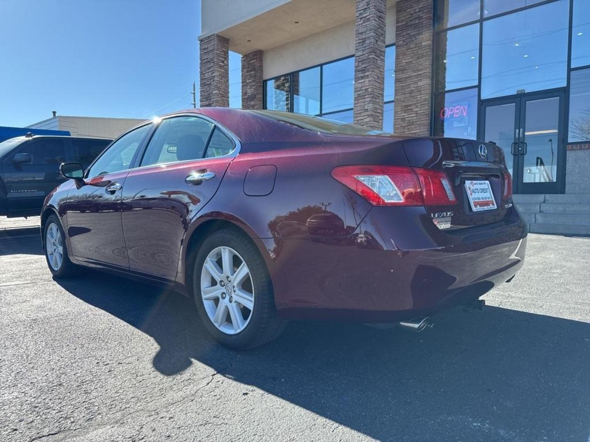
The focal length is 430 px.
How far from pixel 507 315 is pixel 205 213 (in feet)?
7.88

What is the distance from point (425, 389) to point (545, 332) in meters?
1.32

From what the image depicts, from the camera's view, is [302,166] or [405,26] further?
[405,26]

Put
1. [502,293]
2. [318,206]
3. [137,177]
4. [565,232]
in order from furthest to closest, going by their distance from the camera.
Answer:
[565,232] > [502,293] > [137,177] > [318,206]

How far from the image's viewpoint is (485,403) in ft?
6.71

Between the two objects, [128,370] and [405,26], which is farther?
[405,26]

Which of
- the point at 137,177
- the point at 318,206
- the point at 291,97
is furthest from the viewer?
the point at 291,97

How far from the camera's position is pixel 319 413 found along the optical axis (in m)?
1.97

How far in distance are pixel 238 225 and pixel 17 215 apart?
8.08m

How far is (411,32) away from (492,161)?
379 inches

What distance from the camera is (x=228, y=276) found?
263 centimetres

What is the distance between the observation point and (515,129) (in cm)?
1020

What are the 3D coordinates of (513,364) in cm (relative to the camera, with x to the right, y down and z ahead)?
(125, 82, 248)

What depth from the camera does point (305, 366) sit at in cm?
245

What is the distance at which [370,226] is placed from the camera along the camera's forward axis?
6.56 feet

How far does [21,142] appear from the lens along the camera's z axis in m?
8.78

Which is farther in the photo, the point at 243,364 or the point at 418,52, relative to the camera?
the point at 418,52

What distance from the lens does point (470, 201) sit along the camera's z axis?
2367 mm

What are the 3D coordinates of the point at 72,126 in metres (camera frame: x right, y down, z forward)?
(-15.95, -6.76, 31.08)

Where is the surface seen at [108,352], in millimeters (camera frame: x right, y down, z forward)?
(-1141, 807, 2658)

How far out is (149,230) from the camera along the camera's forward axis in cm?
315

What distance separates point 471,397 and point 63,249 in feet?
13.2

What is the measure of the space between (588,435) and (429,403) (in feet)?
2.07
